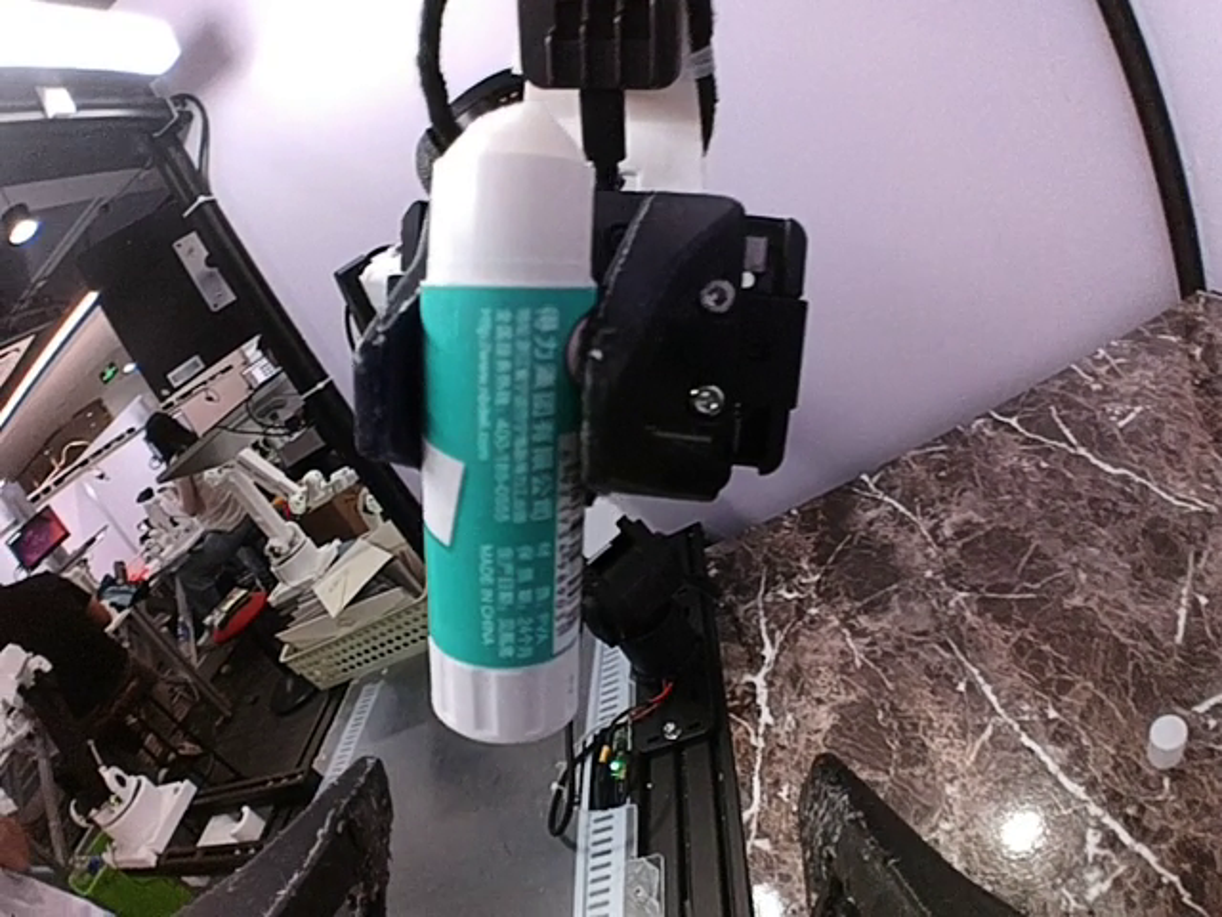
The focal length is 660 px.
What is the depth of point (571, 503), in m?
0.09
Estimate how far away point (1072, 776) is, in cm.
28.1
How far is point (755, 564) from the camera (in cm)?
63.3
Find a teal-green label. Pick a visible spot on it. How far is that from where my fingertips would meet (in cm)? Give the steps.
Where the fingertips would meet: at (595, 792), depth: about 9.4 cm
Teal-green label: at (503, 409), depth: about 7.7 cm
Forward = object depth - fingertip depth = 7.7 - 9.4 = -1.7 cm
Right of the fingertips: about -1.1 cm
Down from the fingertips: about -5.8 cm
Distance = sqrt(forward^2 + right^2 + down^2) = sqrt((-1.7)^2 + (-1.1)^2 + (-5.8)^2) = 6.1 cm
